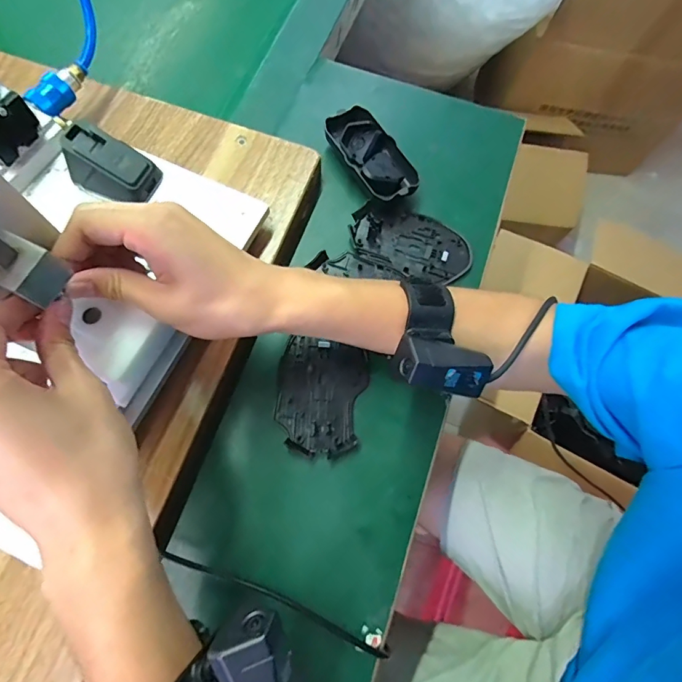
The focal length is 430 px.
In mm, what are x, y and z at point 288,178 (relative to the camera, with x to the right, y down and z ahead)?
(-48, -151, 396)

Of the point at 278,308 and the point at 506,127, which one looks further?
the point at 506,127

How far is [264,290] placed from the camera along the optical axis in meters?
0.262

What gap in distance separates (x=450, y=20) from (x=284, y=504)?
102.9cm

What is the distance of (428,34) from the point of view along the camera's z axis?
0.980 meters

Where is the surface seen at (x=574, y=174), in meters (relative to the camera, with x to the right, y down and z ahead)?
(0.617, -0.440, 1.128)

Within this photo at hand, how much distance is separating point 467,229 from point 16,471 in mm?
389

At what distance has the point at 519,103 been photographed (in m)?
1.228

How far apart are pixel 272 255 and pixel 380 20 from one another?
37.96 inches

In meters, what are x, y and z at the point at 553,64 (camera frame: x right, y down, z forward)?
(0.538, -0.699, 1.080)

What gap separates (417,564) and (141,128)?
1.067 m

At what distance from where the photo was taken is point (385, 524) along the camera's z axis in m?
0.339

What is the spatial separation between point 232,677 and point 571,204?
133.9cm

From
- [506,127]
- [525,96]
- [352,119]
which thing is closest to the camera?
[352,119]

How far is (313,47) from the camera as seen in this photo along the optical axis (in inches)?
18.86

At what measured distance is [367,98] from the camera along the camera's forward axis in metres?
0.448

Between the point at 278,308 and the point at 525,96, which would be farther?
the point at 525,96

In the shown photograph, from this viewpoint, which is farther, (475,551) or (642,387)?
(475,551)

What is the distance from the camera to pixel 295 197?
38.9 centimetres

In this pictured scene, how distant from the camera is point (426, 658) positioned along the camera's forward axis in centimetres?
49.8

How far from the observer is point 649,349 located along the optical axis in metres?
0.294

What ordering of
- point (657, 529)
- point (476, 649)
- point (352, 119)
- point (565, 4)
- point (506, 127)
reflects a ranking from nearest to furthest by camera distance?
point (657, 529) → point (352, 119) → point (506, 127) → point (476, 649) → point (565, 4)

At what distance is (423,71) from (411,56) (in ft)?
0.247
